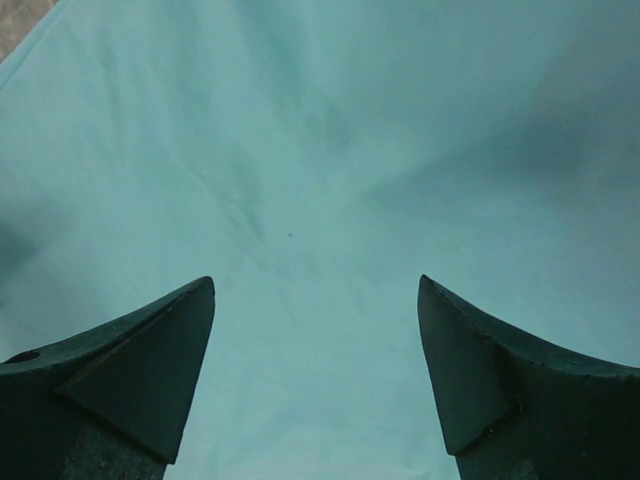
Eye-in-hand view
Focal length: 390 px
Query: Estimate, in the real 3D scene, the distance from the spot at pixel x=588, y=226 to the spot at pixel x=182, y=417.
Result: around 0.209 m
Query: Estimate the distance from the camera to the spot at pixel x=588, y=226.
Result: around 0.205 m
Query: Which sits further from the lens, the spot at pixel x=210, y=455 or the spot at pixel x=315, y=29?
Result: the spot at pixel x=210, y=455
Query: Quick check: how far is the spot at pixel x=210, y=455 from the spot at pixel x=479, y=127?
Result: around 0.340 m
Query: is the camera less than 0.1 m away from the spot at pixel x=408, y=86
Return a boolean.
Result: false
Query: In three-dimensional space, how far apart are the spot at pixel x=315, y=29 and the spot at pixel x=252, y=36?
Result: around 0.036 m
